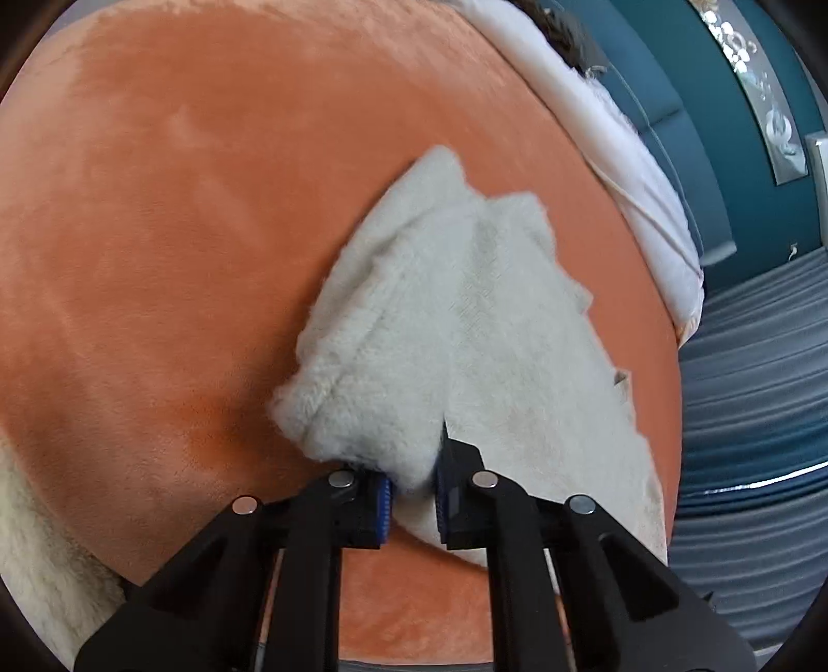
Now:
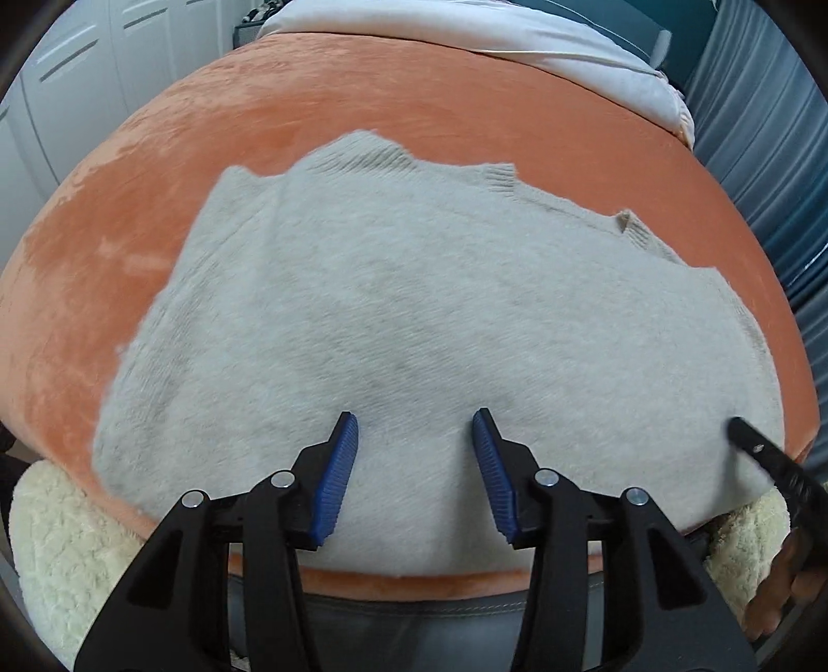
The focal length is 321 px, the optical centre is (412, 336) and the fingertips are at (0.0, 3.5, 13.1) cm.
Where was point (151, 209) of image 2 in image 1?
[268, 122]
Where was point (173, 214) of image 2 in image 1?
[291, 160]
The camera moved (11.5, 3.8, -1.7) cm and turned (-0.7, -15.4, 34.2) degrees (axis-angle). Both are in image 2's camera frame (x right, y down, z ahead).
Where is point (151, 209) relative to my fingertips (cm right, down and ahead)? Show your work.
In image 1: (268, 122)
Lens distortion: too large to triangulate
Depth: about 18.2 cm
Right of the camera: about -21.4 cm
Down from the camera: about -10.5 cm
From the fingertips = (right, down, depth) - fingertips = (-21.4, -10.5, 18.2) - (0.0, 3.5, 13.1) = (-21.4, -14.0, 5.1) cm
Between the fingers? no
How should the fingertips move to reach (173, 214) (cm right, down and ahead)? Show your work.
In image 1: (291, 160)
Lens distortion: too large to triangulate
Depth: about 18.2 cm
Right of the camera: about -18.3 cm
Down from the camera: about -9.4 cm
From the fingertips = (right, down, depth) - fingertips = (-18.3, -9.4, 18.2) - (0.0, 3.5, 13.1) = (-18.3, -12.9, 5.1) cm
Between the fingers? no
